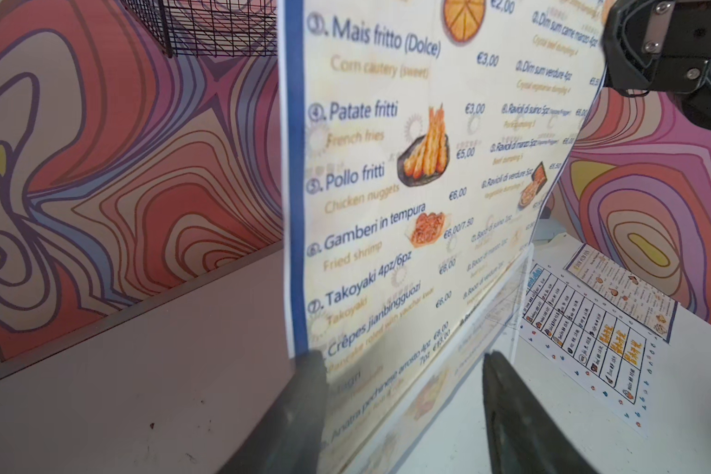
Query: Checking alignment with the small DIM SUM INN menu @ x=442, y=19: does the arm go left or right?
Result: Right.
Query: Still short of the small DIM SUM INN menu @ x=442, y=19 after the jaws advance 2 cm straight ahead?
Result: Yes.
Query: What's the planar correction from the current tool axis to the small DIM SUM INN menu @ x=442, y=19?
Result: Right by 1.2 cm, then up by 8.9 cm.
